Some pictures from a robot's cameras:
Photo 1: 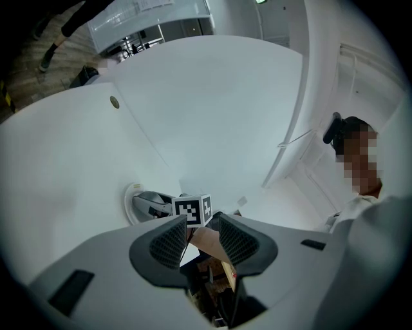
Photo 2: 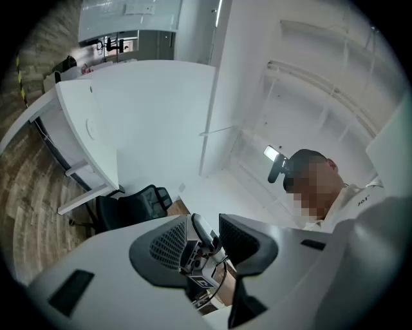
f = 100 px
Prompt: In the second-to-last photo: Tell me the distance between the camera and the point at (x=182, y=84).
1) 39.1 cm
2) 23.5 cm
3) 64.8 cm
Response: 1)

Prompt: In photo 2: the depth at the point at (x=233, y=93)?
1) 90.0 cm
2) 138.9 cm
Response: 2)

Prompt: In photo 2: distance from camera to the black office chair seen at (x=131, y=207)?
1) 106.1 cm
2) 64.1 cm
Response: 1)

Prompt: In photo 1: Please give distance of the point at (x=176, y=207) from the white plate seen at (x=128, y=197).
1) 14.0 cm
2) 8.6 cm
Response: 1)

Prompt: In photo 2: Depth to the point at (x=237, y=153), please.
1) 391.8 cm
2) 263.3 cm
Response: 2)

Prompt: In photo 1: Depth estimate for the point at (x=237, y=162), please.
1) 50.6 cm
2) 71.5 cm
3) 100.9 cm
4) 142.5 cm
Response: 3)

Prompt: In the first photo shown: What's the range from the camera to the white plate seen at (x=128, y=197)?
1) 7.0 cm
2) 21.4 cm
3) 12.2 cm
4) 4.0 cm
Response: 2)

